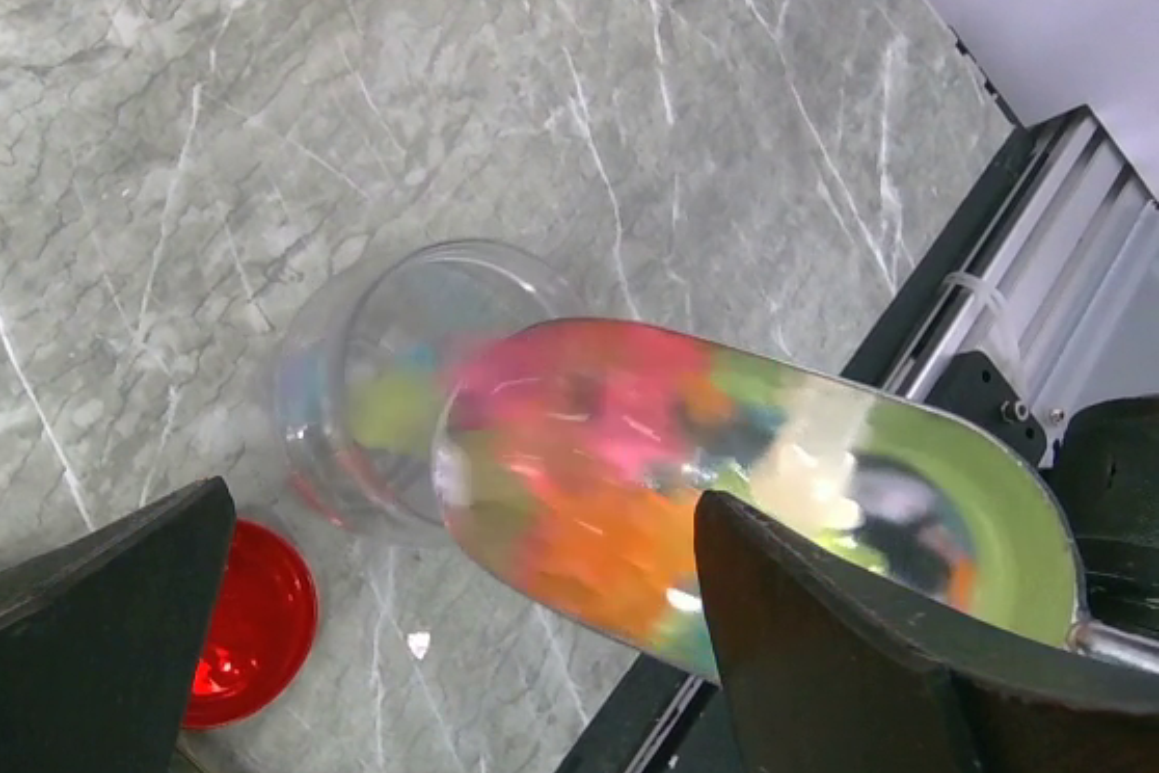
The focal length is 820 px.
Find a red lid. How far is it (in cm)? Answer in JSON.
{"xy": [256, 624], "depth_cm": 25.9}
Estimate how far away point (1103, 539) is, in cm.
25.9
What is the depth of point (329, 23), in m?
0.302
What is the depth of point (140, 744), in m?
0.113
